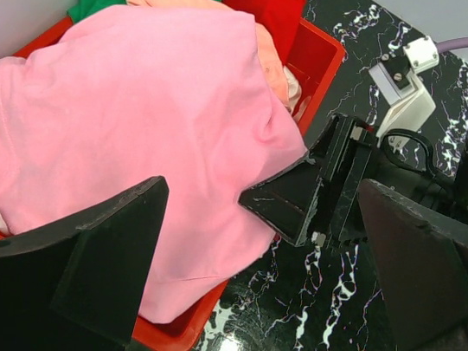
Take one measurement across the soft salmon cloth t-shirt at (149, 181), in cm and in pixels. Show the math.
Physical span ~ 27.2 cm
Opposite edges: (84, 19), (197, 299)
Apparent span = sqrt((197 - 84)**2 + (299 - 19)**2) = 302 px
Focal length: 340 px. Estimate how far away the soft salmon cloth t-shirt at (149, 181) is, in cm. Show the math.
Depth = focal length * physical span / apparent span = 340 * 27.2 / 302 = 30.6 cm
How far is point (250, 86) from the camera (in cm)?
33.3
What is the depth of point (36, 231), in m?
0.086
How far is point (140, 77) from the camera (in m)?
0.295
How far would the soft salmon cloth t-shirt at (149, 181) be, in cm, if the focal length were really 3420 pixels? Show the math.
Depth = focal length * physical span / apparent span = 3420 * 27.2 / 302 = 308.0 cm
